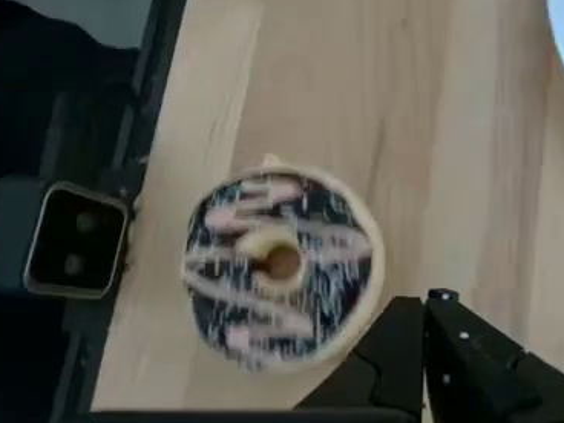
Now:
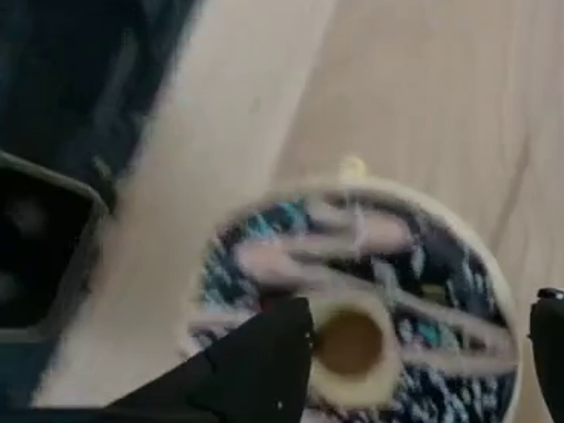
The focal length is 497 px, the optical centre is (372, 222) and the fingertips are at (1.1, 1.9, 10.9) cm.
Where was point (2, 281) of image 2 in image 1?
[77, 260]
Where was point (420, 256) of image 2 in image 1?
[306, 199]
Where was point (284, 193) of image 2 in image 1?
[229, 181]
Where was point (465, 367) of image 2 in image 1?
[338, 257]
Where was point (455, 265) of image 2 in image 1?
[326, 201]
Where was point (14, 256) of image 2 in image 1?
[81, 246]
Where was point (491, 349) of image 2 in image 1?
[352, 244]
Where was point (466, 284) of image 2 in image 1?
[333, 209]
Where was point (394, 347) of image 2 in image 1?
[299, 253]
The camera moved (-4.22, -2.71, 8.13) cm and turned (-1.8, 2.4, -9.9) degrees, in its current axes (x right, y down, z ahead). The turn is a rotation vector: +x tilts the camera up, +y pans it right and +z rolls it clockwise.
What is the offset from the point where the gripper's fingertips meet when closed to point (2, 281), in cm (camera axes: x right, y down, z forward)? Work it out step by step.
Match in image 1: (77, 260)
Lens distortion: small
With the camera's turn undone = (77, 260) rotated by (1.8, -2.4, 9.9) degrees = (47, 191)
Shift in y = 191 - 281 = -90 px
Pixels from centre = 191 - 222 = -31 px
Depth = (focal length * move down - pixels from centre * move ahead) / shift = (497 * (-2.71) - (-31) * 8.13) / (-90) = (-1346.87 - (-252.03)) / (-90) = -1094.84 / (-90) = 12.2 cm
Right of the camera = (x - centre x) * depth / focal length = (2 - 372) * 12.2 / 497 = -9.1 cm
Down from the camera = (y - centre y) * depth / focal length = (281 - 222) * 12.2 / 497 = 1.4 cm
Offset = (right, down, depth) - fingertips = (-9.1, 1.4, 12.2) - (1.1, 1.9, 10.9) = (-10.2, -0.5, 1.3) cm
Would the fingertips close on that exact spot? no
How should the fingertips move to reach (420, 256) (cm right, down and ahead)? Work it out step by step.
Match in image 1: (306, 199)
Lens distortion: small
With the camera's turn undone = (306, 199) rotated by (1.8, -2.4, 9.9) degrees = (291, 170)
Shift in x = 291 - 420 = -129 px
Pixels from centre = 291 - 372 = -81 px
Depth = (focal length * move right - pixels from centre * move ahead) / shift = (497 * (-4.22) - (-81) * 8.13) / (-129) = (-2097.34 - (-658.53)) / (-129) = -1438.81 / (-129) = 11.2 cm
Right of the camera = (x - centre x) * depth / focal length = (420 - 372) * 11.2 / 497 = 1.1 cm
Down from the camera = (y - centre y) * depth / focal length = (256 - 222) * 11.2 / 497 = 0.8 cm
Offset = (right, down, depth) - fingertips = (1.1, 0.8, 11.2) - (1.1, 1.9, 10.9) = (0.0, -1.1, 0.3) cm
Would the fingertips close on that exact spot? maybe
